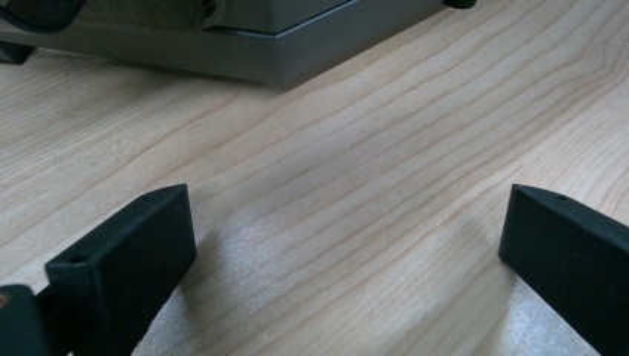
<question>I want to know how far the wooden table at pixel column 356, row 163 is from the camera.</question>
<answer>roughly 12.5 centimetres</answer>
<question>Under 12 centimetres from the camera, the point at column 168, row 279? (Y/N)</question>
<answer>Y</answer>
<question>Work out how far the point at column 134, row 193 is from the camera's viewpoint.</question>
<answer>roughly 11.8 centimetres</answer>
<question>Compare the depth of the point at column 157, row 287 and the point at column 251, row 304. Which is farther?</question>
<answer>the point at column 251, row 304</answer>
<question>Give me the range from the camera to the point at column 481, row 212.</question>
<answer>roughly 11.5 centimetres</answer>
